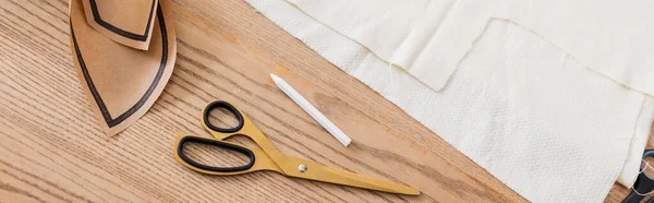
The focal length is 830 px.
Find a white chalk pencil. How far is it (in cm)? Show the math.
Position in the image: (311, 110)
Opposite edges: (270, 73), (349, 143)
Apparent size = √((349 - 270)² + (143 - 73)²) = 106 px
True size ≈ 9.2 cm
Depth = focal length · true size / apparent size = 830 · 9.2 / 106 = 72.0 cm
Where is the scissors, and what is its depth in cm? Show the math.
Position in the image: (270, 155)
Opposite edges: (181, 133), (416, 194)
Apparent size = √((416 - 181)² + (194 - 133)²) = 243 px
True size ≈ 20.6 cm
Depth = focal length · true size / apparent size = 830 · 20.6 / 243 = 70.4 cm
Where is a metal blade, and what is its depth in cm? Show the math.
Position in the image: (340, 177)
Opposite edges: (279, 163), (419, 193)
Apparent size = √((419 - 279)² + (193 - 163)²) = 143 px
True size ≈ 12.1 cm
Depth = focal length · true size / apparent size = 830 · 12.1 / 143 = 70.2 cm
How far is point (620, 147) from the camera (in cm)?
73.6
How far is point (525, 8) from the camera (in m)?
0.79
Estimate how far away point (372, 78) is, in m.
0.76
